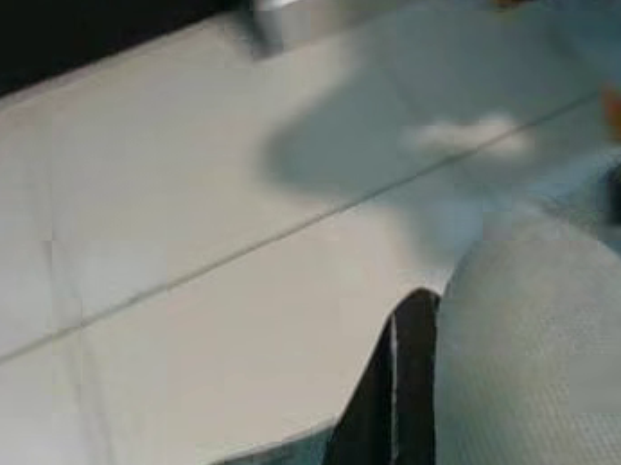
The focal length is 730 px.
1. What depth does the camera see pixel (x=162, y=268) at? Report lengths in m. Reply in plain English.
Pixel (x=162, y=268) appears at a camera distance of 0.910 metres.
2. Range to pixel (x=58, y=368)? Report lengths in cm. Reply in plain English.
Along the camera's viewing axis, pixel (x=58, y=368) is 86.5 centimetres out.
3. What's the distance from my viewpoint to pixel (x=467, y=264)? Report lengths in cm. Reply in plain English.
Along the camera's viewing axis, pixel (x=467, y=264) is 10.3 centimetres out.
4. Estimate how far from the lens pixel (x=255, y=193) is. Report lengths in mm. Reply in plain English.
From the viewpoint of this photo, pixel (x=255, y=193) is 945 millimetres away.
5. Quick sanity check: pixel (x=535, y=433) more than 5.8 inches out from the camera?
No.
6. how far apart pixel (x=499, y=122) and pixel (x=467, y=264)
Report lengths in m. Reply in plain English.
Measured in 3D, the distance from pixel (x=499, y=122) to pixel (x=467, y=264) is 0.885 metres.
